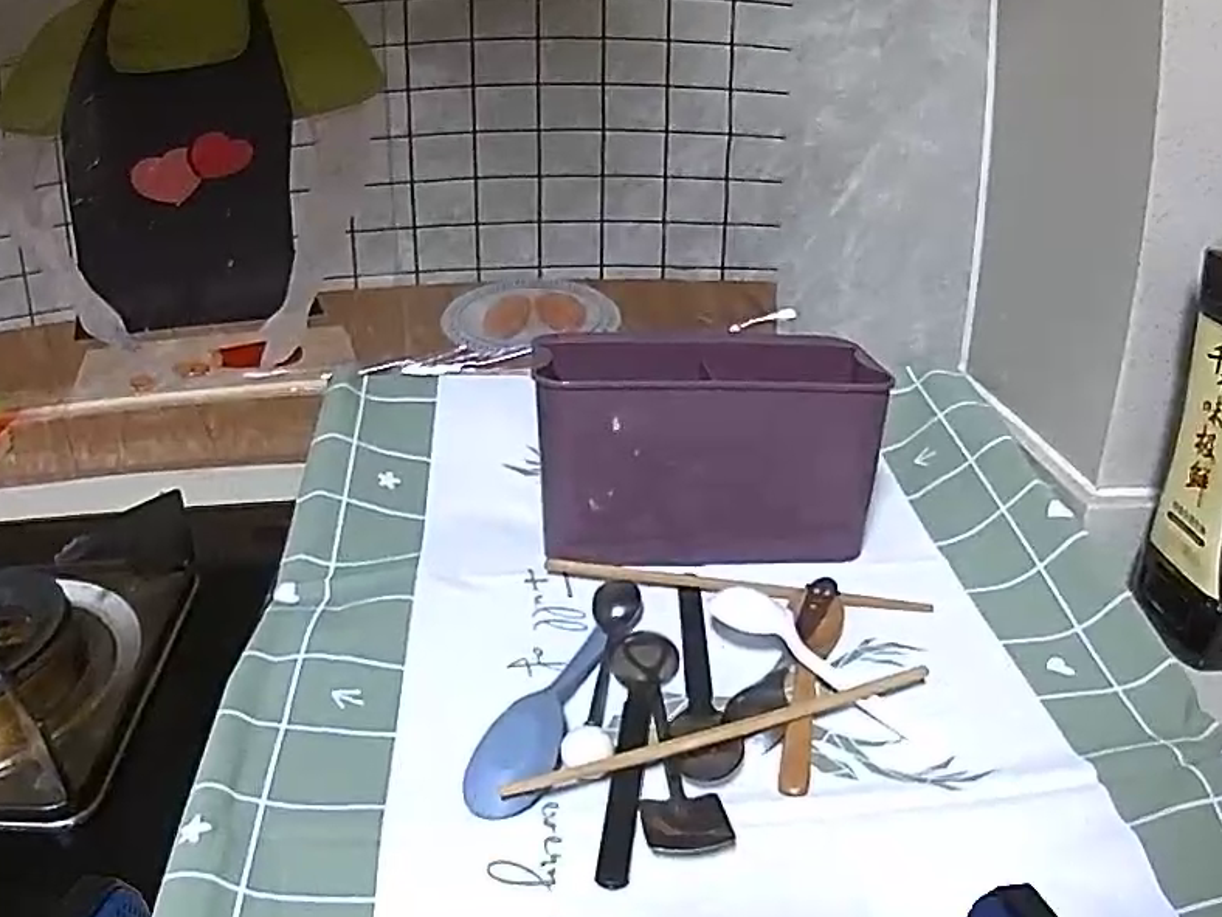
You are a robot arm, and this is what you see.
Please report the distance between the lens and the white spoon @ x=752, y=613. In inches, please. Number only.
Answer: 18.6
Would a 3 in slot accommodate the purple box widthwise?
Answer: Nope
